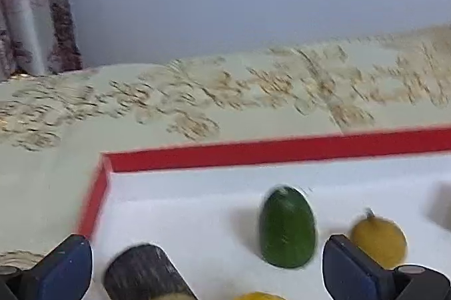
Would nudging the green avocado-shaped fruit located at (286, 226) leftward in the camera's view give it more room from the small brown fruit located at (378, 239)? Return JSON. -> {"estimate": "yes"}
To stop the small brown fruit located at (378, 239) from being pushed sideways into the green avocado-shaped fruit located at (286, 226), which side of the small brown fruit located at (378, 239) should a stopper go on, left or right, as the camera sees it? Return JSON. -> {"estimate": "left"}
